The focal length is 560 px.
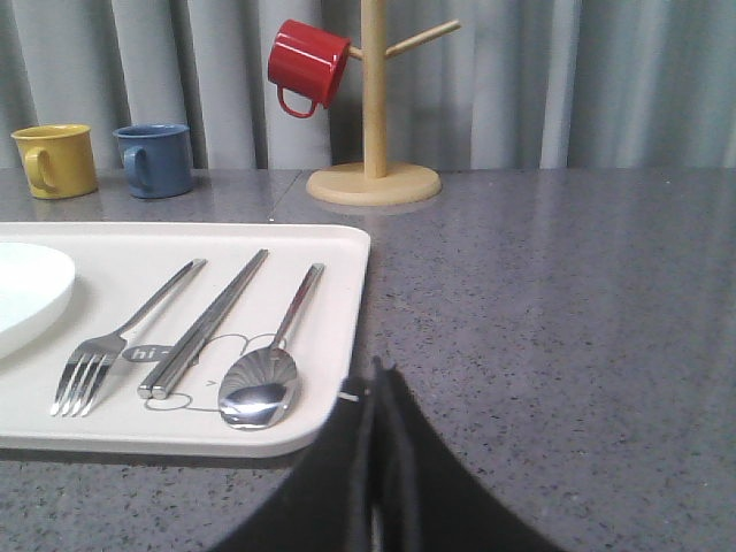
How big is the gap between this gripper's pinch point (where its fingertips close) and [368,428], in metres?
0.027

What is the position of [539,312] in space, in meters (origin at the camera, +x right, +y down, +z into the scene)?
(0.108, 0.031, 0.349)

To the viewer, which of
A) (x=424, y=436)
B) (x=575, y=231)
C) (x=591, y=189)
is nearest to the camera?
(x=424, y=436)

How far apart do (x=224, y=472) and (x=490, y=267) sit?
0.817 feet

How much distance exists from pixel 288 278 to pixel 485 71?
15.27 inches

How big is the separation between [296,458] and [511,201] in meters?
0.397

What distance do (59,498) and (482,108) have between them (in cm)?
58.0

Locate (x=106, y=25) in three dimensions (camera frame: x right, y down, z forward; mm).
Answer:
(-310, -285, 687)

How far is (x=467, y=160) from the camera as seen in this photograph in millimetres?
697

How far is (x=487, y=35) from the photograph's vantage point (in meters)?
0.630

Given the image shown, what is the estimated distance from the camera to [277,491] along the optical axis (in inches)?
2.92

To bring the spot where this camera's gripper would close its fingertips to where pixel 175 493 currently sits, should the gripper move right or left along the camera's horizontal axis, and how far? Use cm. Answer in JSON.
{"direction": "left", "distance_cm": 7.6}

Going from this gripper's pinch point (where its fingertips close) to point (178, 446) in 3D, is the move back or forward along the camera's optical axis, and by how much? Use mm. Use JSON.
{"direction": "forward", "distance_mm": 113}

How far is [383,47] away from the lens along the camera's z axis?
0.565 m

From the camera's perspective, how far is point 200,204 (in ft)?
1.870

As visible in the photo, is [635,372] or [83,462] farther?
[635,372]

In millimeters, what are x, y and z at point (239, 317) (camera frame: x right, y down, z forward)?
(-76, 34, 347)

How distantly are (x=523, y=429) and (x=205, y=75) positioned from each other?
584mm

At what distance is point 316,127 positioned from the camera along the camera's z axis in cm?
69.9

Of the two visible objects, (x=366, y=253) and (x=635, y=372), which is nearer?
(x=635, y=372)

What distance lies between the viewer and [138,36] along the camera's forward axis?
66.3 cm

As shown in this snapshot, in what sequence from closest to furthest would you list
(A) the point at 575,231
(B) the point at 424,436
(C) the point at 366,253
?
1. (B) the point at 424,436
2. (C) the point at 366,253
3. (A) the point at 575,231

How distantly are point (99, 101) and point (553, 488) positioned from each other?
2.274ft

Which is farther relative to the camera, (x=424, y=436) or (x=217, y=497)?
(x=217, y=497)

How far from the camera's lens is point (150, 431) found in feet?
0.830

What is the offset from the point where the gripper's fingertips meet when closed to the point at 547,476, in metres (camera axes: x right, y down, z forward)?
(0.069, 0.053, 0.109)

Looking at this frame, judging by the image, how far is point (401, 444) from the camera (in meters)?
0.085
